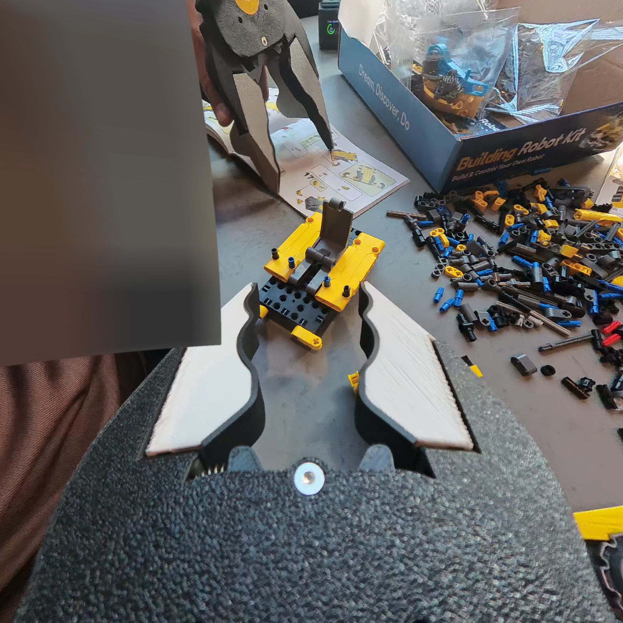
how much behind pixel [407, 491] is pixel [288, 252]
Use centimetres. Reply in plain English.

Roughly 15.9 centimetres farther from the camera.

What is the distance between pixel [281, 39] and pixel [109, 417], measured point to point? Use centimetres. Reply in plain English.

Around 38.5 centimetres.

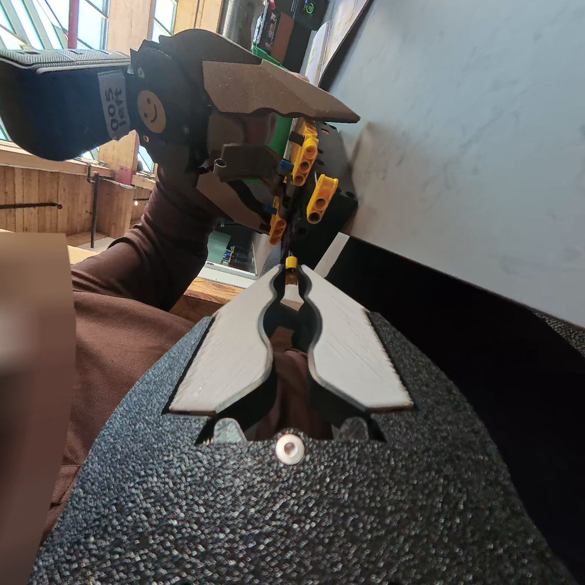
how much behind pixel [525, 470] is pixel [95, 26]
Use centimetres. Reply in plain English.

Roughly 392.6 centimetres farther from the camera.

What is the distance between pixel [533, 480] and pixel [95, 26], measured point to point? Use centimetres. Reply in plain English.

Around 687.9 centimetres.

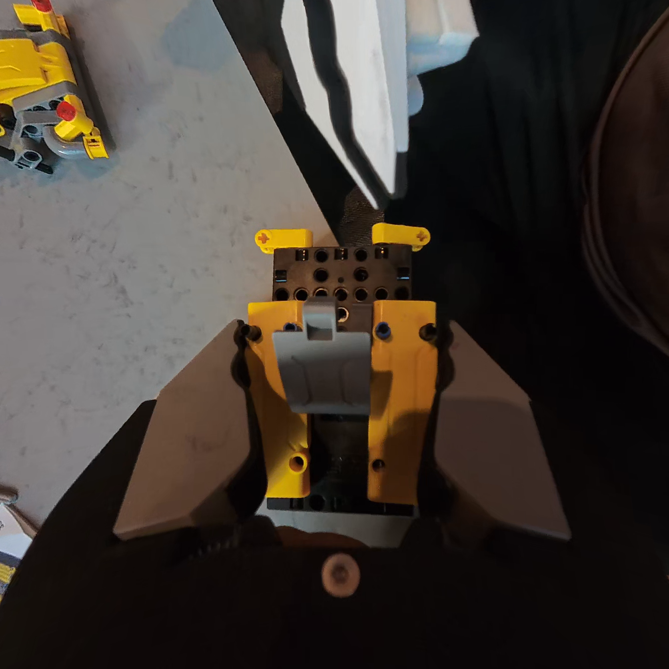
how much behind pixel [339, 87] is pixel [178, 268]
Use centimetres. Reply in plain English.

Roughly 2.9 centimetres farther from the camera.

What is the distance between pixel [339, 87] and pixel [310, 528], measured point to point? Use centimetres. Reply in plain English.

Around 19.1 centimetres.

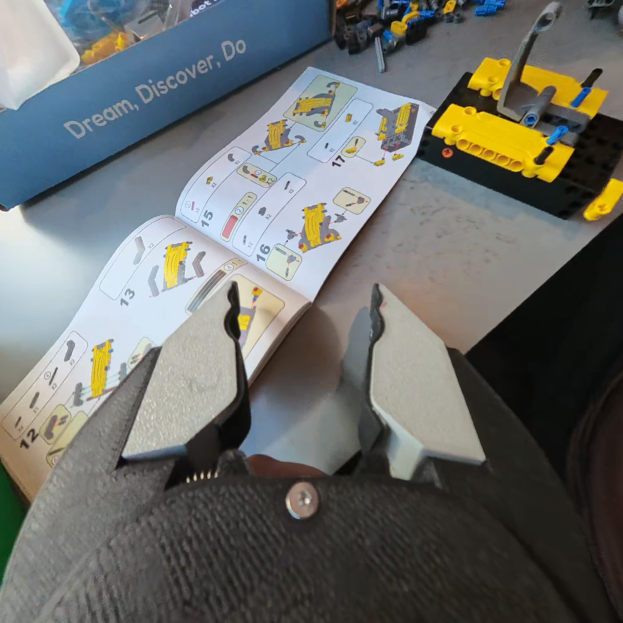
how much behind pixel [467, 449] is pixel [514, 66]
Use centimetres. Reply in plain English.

Roughly 8.2 centimetres farther from the camera.

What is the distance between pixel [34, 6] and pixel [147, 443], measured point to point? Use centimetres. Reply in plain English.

Around 22.7 centimetres.

